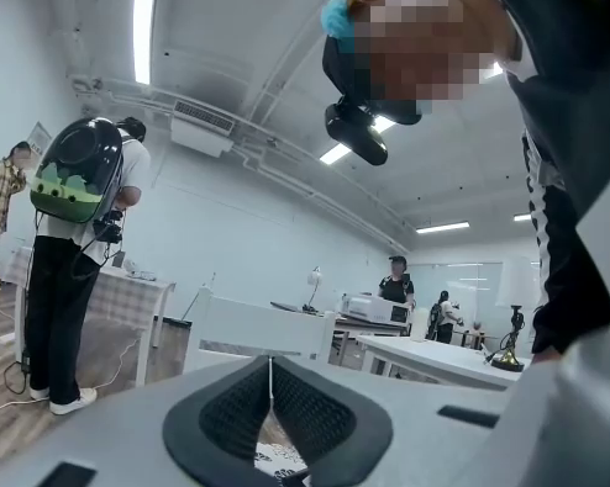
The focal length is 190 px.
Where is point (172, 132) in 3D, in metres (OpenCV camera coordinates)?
(-1.903, -1.768, 2.199)

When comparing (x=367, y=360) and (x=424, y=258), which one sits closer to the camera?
(x=367, y=360)

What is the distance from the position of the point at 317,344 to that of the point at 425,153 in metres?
3.958

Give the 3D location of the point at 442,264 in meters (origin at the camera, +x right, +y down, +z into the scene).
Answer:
(3.741, 0.468, 4.604)

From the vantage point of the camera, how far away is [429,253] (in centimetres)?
502.5

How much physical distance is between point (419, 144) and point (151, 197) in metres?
4.510

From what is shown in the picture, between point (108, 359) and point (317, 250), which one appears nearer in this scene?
point (108, 359)

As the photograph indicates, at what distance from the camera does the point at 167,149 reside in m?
2.478

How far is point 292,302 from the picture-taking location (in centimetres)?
355.6

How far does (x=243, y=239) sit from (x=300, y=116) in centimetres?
229.2

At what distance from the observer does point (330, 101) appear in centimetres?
250.1

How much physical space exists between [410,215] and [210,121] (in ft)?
17.750

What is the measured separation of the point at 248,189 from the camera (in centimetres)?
330.2

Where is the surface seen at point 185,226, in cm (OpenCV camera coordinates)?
(-186.4, -31.9, 258.1)

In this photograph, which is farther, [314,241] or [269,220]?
[314,241]

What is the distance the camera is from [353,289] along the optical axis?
15.177 feet

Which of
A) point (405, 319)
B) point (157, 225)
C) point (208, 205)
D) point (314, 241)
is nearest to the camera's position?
point (405, 319)

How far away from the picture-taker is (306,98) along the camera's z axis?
247.3cm

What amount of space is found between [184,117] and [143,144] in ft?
3.290

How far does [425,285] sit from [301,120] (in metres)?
4.976

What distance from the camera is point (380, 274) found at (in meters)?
5.411

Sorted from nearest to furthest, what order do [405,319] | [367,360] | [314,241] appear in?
[367,360]
[405,319]
[314,241]

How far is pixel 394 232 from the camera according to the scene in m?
5.715
